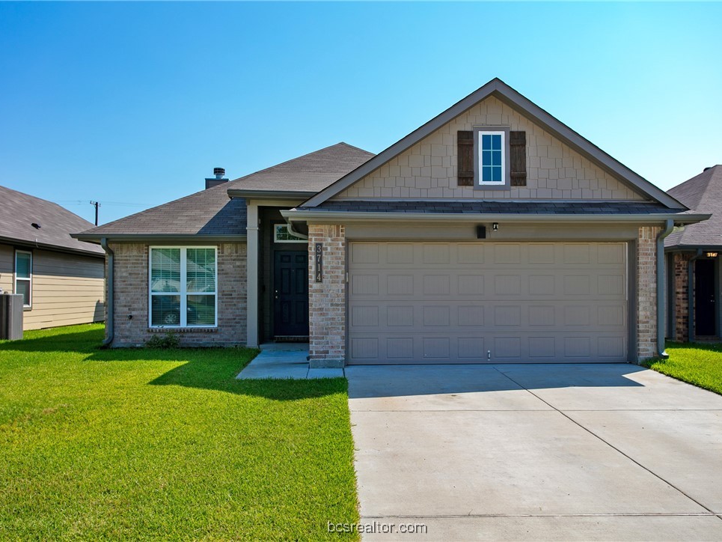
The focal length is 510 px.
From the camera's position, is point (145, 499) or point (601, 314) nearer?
point (145, 499)

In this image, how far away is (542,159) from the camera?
9.72m

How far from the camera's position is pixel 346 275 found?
922cm

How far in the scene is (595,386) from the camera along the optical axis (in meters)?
7.76

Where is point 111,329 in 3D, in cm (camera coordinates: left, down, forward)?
(573, 135, 1198)

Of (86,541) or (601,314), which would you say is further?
(601,314)

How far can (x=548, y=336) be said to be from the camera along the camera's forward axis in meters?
9.57

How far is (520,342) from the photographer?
31.4ft

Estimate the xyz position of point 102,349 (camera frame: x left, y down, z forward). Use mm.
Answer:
(5701, 1739, 11514)

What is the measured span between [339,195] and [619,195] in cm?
541

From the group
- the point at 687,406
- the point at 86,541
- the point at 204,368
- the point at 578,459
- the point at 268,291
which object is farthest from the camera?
the point at 268,291

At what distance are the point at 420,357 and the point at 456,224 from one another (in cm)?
253

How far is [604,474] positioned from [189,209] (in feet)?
37.2

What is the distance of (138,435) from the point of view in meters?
5.23

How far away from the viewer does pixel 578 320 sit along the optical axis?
9.58 m

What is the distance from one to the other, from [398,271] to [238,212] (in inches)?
214

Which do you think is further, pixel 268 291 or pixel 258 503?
pixel 268 291

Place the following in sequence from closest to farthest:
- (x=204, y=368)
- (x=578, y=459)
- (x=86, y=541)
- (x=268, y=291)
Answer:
(x=86, y=541), (x=578, y=459), (x=204, y=368), (x=268, y=291)

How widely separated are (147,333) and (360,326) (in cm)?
562

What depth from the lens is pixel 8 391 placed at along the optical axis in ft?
23.9

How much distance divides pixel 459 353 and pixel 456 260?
1730 millimetres

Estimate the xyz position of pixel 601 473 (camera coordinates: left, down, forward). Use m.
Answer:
(-2.08, 1.75, 4.37)

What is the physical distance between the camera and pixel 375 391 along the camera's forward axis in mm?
7345
